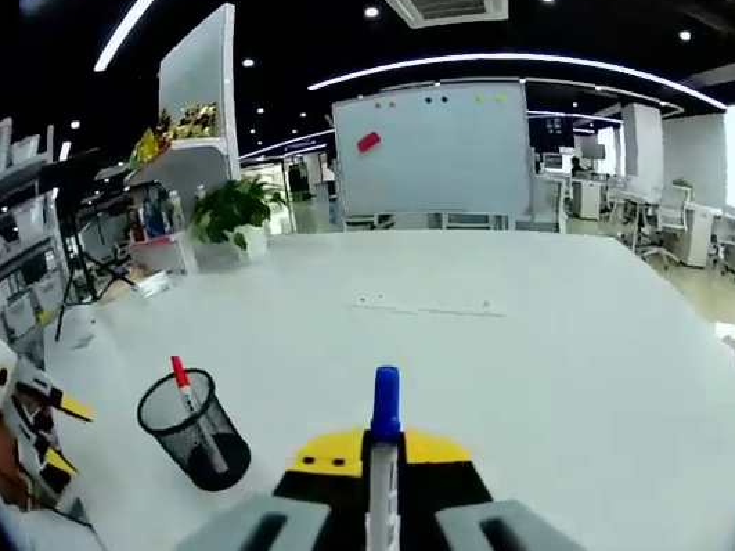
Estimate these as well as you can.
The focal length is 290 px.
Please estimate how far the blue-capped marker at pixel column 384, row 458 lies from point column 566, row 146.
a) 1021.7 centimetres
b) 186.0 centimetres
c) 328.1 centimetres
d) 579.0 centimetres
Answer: c
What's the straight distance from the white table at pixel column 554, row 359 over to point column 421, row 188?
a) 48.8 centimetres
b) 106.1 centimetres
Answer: b
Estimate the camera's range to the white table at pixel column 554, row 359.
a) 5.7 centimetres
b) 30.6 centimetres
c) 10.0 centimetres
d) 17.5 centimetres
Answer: b
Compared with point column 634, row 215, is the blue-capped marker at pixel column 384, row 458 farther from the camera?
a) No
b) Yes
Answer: a
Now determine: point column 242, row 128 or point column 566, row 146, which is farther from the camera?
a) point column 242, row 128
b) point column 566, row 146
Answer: a
